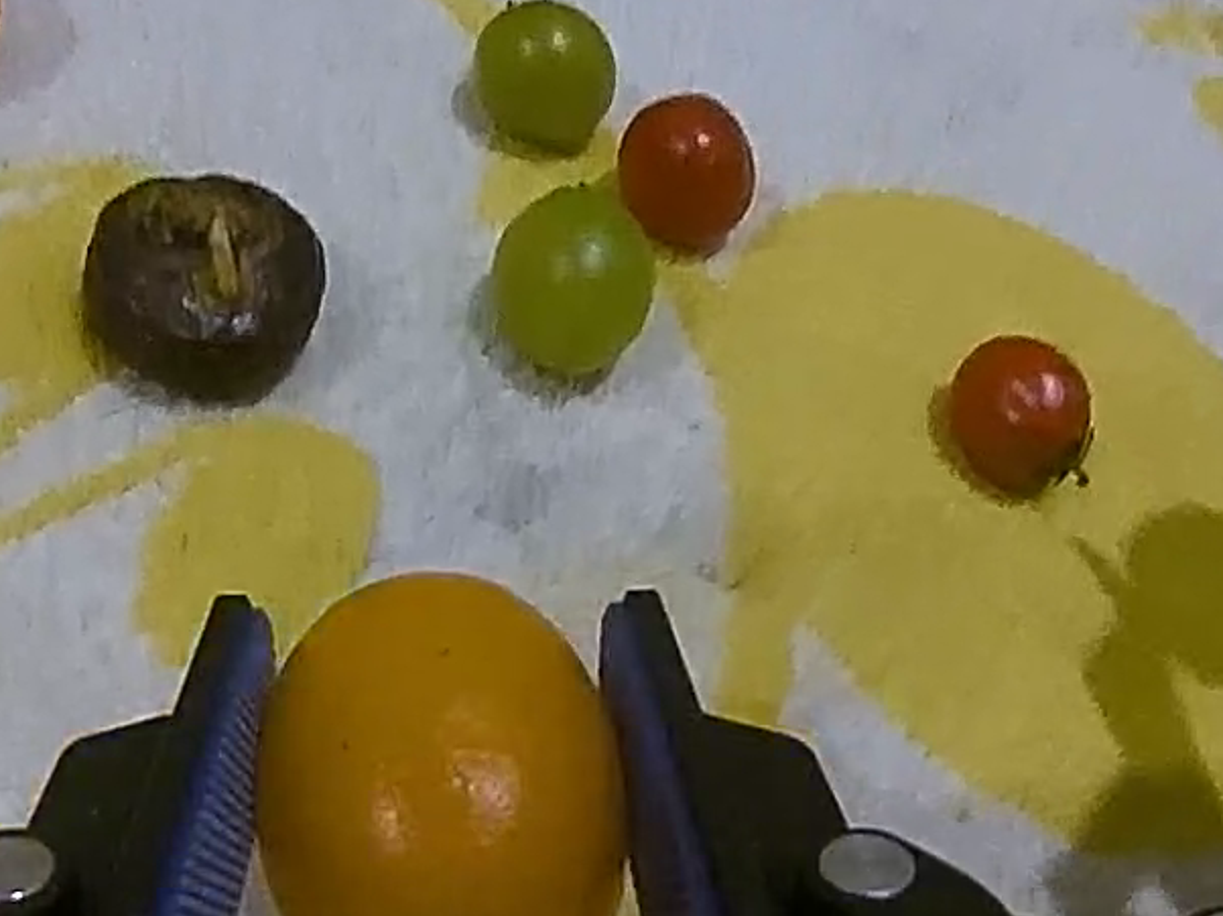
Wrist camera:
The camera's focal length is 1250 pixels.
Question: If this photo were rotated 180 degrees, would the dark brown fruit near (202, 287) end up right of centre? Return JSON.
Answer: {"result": "yes"}

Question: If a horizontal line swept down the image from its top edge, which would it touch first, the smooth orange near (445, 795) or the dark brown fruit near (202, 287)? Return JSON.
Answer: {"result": "the dark brown fruit"}

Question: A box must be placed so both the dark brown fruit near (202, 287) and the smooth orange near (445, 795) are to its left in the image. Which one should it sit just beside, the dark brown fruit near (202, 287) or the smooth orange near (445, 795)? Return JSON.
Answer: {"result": "the smooth orange"}

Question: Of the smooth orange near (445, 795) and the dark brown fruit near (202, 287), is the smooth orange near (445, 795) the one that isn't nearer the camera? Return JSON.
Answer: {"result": "no"}

